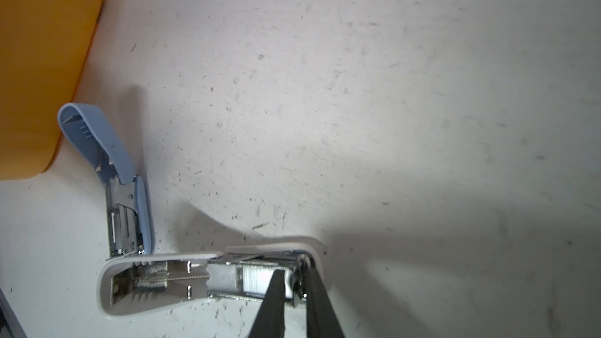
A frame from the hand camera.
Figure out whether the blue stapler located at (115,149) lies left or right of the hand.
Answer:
left
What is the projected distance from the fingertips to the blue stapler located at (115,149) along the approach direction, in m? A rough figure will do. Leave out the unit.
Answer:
0.08
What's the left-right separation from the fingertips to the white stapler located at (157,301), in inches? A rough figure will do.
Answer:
3 to the left
